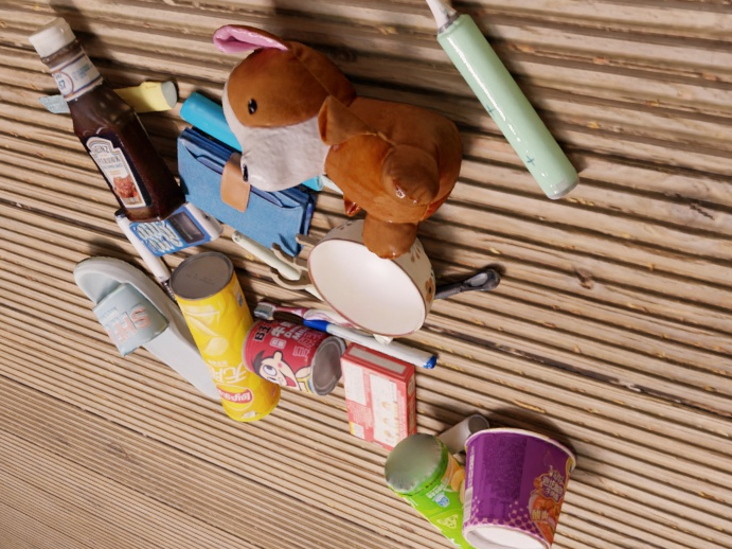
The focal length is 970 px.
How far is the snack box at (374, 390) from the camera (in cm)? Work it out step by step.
Opposite edges: (378, 352), (379, 445)
True span across the line of sight ~ 10.0 cm
Span in pixels = sqrt((379 - 378)**2 + (445 - 352)**2) = 93 px
Distance = focal length * true span / span in pixels = 970 * 10.0 / 93 = 104.3 cm
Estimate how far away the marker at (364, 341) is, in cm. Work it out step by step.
Opposite edges: (304, 320), (436, 364)
True span across the line of sight ~ 13.9 cm
Span in pixels = sqrt((436 - 304)**2 + (364 - 320)**2) = 139 px
Distance = focal length * true span / span in pixels = 970 * 13.9 / 139 = 97.0 cm
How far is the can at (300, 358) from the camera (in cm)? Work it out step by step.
Opposite edges: (243, 347), (341, 370)
True span across the line of sight ~ 10.7 cm
Span in pixels = sqrt((341 - 243)**2 + (370 - 347)**2) = 101 px
Distance = focal length * true span / span in pixels = 970 * 10.7 / 101 = 102.8 cm
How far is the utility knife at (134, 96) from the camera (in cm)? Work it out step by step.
Opposite edges: (42, 104), (179, 94)
True span across the line of sight ~ 12.8 cm
Span in pixels = sqrt((179 - 42)**2 + (104 - 94)**2) = 137 px
Distance = focal length * true span / span in pixels = 970 * 12.8 / 137 = 90.6 cm
